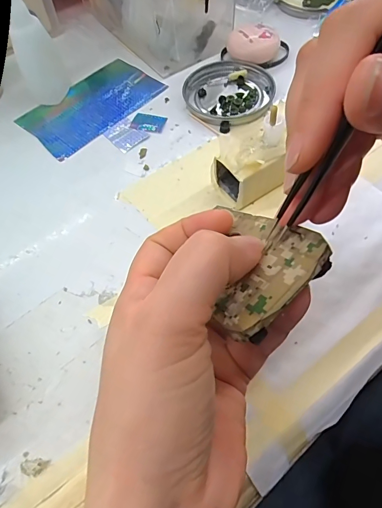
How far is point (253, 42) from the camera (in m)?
0.330
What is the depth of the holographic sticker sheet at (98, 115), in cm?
33.8
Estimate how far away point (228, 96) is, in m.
0.322
